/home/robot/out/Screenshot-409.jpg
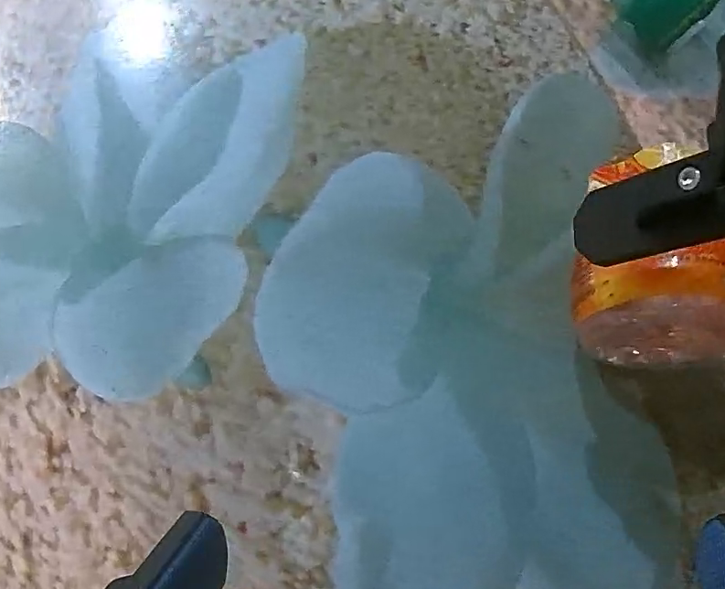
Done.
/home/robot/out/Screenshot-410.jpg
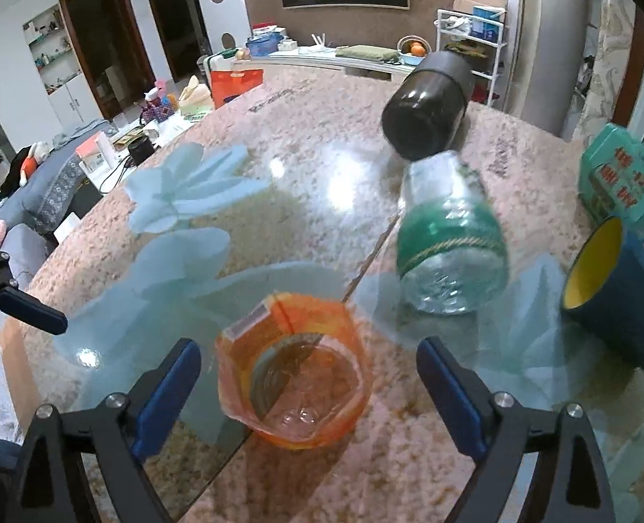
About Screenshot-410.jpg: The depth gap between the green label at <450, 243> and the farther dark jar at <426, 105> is 9 cm.
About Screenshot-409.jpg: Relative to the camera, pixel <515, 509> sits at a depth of 18 cm.
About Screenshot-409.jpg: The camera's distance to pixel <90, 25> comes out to 20 cm.
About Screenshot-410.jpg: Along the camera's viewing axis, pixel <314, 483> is 11 cm out.
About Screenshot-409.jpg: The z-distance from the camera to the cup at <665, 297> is 13 cm.
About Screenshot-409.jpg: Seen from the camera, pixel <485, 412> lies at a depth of 18 cm.
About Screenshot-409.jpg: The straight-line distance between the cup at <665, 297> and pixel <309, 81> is 15 cm.
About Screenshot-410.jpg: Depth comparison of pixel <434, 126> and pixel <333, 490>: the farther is pixel <434, 126>.
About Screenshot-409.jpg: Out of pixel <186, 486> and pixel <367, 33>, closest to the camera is pixel <186, 486>.
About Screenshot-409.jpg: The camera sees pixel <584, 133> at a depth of 21 cm.
